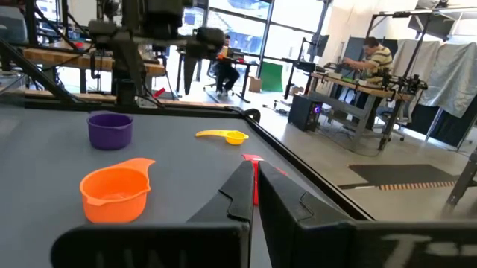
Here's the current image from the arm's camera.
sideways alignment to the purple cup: 254 millimetres left
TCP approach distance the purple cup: 347 millimetres
